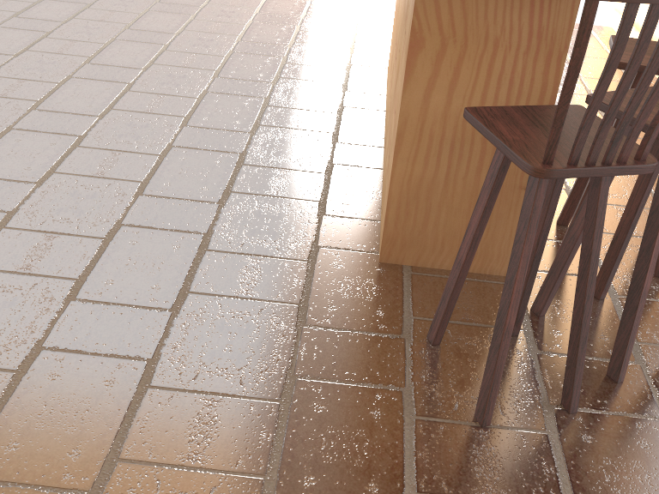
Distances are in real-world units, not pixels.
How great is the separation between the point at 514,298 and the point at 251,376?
0.86 meters

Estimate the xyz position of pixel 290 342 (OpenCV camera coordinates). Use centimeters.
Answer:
(-13, 32, 257)

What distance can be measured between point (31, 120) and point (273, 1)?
314 centimetres

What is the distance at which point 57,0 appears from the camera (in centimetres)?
600

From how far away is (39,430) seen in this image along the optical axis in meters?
2.14

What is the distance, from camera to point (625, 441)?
2.29 metres

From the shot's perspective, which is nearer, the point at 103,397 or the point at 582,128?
the point at 582,128

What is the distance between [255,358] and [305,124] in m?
2.04

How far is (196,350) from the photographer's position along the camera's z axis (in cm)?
250

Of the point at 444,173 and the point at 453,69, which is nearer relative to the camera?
the point at 453,69

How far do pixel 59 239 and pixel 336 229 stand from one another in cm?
113

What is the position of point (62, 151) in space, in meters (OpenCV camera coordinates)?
(-1.29, -0.46, 3.70)

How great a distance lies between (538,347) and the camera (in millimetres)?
2659

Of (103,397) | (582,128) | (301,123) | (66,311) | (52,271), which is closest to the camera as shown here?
(582,128)

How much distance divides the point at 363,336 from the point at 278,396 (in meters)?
0.43

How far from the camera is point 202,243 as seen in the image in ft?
10.1

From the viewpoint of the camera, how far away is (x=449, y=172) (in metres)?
2.84

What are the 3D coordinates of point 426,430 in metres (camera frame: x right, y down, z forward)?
(0.29, 0.55, 2.27)

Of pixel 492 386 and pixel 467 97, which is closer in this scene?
pixel 492 386

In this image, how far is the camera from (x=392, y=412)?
2.32 metres

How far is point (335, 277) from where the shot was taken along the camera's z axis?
294 cm

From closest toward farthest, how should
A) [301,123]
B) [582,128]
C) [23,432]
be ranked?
1. [582,128]
2. [23,432]
3. [301,123]

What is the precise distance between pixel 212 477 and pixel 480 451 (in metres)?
0.77
